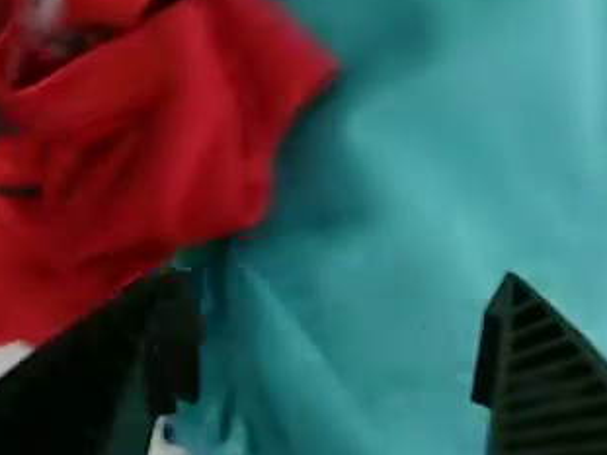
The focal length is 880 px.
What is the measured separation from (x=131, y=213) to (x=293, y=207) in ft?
0.16

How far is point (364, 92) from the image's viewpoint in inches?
7.78

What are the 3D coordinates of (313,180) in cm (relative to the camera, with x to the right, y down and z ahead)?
(0.2, -1.1, 20.4)

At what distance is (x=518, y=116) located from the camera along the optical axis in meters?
0.19

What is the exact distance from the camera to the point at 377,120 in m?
0.20

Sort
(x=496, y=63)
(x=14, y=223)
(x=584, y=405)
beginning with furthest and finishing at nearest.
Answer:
(x=14, y=223), (x=496, y=63), (x=584, y=405)

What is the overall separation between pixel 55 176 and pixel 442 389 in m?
0.13

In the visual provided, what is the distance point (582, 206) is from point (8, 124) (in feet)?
0.56

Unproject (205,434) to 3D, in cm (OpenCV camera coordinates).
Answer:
(-2.5, 5.3, 22.8)

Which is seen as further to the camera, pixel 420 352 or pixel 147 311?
pixel 420 352

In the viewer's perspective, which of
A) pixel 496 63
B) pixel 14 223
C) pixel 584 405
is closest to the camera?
pixel 584 405

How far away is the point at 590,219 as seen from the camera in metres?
0.20

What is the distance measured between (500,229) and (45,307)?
144 millimetres

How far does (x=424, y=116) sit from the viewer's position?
19.3 centimetres

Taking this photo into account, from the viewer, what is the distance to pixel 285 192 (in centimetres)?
21.1

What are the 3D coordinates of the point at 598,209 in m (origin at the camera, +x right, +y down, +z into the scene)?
(0.064, -0.004, 0.198)

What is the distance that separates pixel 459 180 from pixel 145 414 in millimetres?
103

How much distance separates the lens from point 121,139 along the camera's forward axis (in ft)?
0.81

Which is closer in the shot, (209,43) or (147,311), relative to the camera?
(147,311)

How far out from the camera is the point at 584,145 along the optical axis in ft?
0.63

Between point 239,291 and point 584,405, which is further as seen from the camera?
point 239,291

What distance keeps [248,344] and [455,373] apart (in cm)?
4.9

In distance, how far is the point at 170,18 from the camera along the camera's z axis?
0.22 metres
